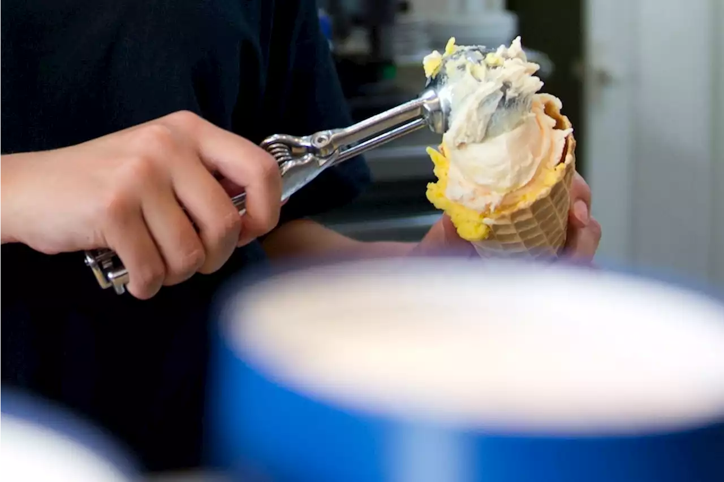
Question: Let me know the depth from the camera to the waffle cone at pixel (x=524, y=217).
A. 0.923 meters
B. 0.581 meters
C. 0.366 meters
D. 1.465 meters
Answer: B. 0.581 meters

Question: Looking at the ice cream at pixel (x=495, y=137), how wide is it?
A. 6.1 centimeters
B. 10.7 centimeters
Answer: A. 6.1 centimeters

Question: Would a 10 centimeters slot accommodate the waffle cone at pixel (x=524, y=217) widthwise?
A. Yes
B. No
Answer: A. Yes

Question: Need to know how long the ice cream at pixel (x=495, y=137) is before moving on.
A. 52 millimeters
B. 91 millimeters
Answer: B. 91 millimeters

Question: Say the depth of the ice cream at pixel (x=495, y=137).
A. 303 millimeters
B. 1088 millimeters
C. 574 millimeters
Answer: C. 574 millimeters

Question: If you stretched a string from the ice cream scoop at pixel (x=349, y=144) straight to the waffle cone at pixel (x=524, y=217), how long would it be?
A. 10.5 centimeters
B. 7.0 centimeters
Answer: A. 10.5 centimeters

